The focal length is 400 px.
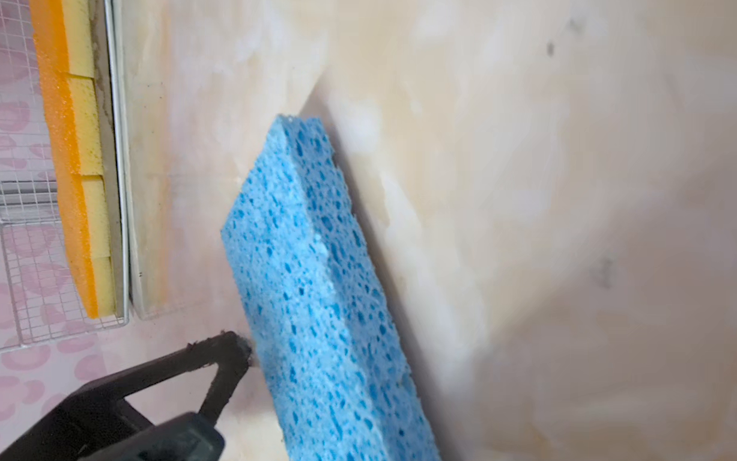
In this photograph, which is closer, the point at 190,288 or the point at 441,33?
the point at 441,33

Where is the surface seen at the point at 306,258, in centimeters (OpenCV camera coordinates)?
(-1.7, 0.8, 11.9)

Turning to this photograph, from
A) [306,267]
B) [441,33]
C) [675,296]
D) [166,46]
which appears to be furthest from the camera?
[166,46]

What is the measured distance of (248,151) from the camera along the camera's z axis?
17.8 centimetres

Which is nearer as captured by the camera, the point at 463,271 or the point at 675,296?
the point at 675,296

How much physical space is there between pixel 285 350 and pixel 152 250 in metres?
0.235

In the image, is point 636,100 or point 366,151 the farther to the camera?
point 366,151

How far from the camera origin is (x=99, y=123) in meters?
0.339

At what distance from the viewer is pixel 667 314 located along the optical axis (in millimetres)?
62

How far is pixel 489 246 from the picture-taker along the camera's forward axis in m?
0.089

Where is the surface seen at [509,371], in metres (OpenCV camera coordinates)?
(0.033, 0.031, 0.088)

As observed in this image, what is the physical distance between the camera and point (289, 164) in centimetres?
11.9

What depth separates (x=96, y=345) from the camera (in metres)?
0.768

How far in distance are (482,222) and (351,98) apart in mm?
55

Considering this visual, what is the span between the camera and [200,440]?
122 millimetres

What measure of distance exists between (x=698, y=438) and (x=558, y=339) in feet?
0.089

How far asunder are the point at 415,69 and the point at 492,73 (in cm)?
2.3

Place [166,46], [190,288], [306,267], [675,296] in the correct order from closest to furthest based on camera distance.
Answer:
[675,296] < [306,267] < [166,46] < [190,288]

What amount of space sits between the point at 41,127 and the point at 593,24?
82.5 cm

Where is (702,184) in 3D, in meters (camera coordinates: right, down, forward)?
(0.051, -0.007, 0.057)

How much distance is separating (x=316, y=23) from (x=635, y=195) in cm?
10.4

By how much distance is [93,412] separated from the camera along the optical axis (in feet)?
0.642

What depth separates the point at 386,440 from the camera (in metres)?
0.097
